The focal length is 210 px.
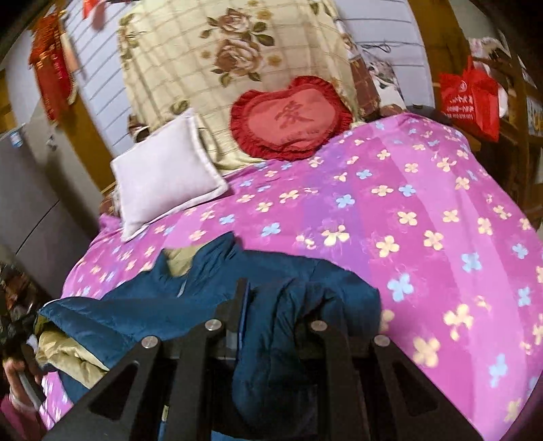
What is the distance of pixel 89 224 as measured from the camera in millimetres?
1304

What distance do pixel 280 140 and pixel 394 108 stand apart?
1.524ft

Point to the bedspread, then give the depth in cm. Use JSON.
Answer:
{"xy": [407, 210], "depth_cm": 29.6}

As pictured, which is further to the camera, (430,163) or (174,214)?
(174,214)

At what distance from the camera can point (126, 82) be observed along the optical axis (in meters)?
0.55

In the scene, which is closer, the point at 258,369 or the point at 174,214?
the point at 258,369

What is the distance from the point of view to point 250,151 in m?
0.74

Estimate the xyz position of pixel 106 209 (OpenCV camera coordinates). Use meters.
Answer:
(-0.751, -0.108, 0.794)

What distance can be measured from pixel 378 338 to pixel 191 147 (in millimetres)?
729

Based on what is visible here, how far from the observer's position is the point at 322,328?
7.5cm

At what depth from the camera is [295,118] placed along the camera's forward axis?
0.64 meters

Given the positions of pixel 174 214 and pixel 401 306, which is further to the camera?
pixel 174 214

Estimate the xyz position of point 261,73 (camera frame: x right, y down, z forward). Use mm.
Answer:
(-4, -603, 623)

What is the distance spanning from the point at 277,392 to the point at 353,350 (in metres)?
0.03

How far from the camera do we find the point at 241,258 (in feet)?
1.02

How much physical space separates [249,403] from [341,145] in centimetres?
65.1

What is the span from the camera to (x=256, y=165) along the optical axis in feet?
2.28

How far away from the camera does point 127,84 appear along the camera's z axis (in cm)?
55.8

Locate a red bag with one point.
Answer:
[471, 98]
